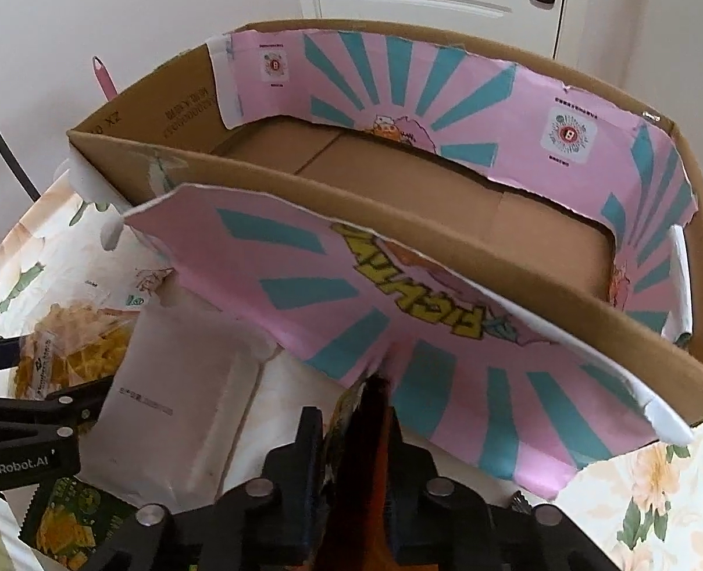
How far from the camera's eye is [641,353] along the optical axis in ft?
0.175

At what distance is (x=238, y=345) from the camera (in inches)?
5.77

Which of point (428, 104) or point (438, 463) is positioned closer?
point (438, 463)

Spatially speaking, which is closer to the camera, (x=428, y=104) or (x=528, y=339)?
(x=528, y=339)

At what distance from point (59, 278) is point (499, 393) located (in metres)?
0.314

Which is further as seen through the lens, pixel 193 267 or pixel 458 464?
pixel 193 267

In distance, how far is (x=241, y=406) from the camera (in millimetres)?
144

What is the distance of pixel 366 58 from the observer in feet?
0.682

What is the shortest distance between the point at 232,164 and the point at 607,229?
0.752ft

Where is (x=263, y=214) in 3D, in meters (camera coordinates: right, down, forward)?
(-0.024, -0.019, 0.093)

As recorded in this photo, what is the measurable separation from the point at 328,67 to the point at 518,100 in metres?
0.135

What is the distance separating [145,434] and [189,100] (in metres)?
0.228

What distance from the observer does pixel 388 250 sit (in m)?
0.077

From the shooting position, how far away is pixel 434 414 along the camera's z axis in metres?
0.131

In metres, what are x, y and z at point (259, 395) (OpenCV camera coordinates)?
(-0.043, 0.050, 0.157)

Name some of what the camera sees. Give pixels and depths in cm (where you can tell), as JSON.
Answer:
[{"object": "cardboard box", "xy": [462, 211], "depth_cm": 21.2}, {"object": "dark red-and-orange snack pouch", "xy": [361, 456]}]

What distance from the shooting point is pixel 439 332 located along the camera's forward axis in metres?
0.091

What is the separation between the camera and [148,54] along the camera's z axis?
64.0 centimetres
